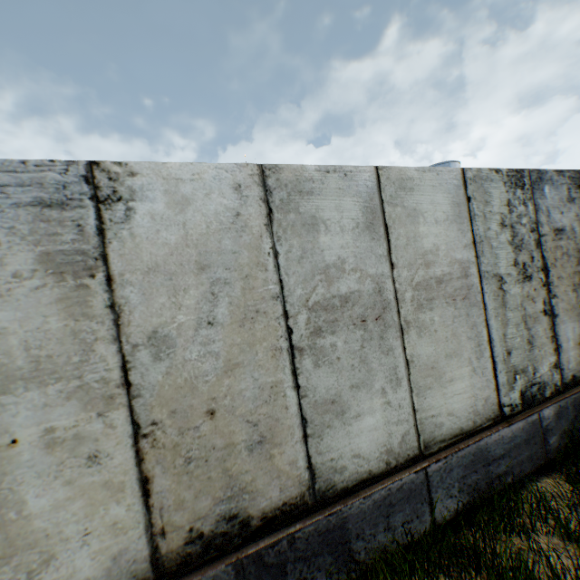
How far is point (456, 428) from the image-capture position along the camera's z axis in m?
3.08

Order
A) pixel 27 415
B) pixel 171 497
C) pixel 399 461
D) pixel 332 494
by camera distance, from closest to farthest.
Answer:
pixel 27 415 → pixel 171 497 → pixel 332 494 → pixel 399 461

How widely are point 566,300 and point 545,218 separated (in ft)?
3.78

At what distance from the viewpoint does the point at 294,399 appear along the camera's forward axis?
2430 mm

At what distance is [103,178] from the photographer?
2.01 meters

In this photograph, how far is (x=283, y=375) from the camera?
2.41 m

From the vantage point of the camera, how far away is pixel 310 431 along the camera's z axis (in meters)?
2.47

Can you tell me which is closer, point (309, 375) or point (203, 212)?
point (203, 212)

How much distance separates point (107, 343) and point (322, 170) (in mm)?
2219

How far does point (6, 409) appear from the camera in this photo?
5.76ft

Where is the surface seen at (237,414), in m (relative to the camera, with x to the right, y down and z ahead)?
(-0.40, 0.97, 2.25)

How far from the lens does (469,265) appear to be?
329 cm

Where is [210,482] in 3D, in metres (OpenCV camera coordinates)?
(-0.59, 1.43, 2.15)

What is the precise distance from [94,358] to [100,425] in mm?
445

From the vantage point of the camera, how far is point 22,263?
71.7 inches

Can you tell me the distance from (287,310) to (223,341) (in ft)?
1.91

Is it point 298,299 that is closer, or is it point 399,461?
point 298,299

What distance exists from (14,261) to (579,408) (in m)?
6.17

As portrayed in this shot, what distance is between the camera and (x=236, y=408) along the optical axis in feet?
7.39

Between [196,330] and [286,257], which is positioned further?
[286,257]

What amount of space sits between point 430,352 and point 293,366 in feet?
5.01

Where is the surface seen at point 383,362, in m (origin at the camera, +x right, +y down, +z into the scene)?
(0.90, 0.69, 2.78)

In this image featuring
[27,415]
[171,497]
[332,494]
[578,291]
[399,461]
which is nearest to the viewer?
[27,415]
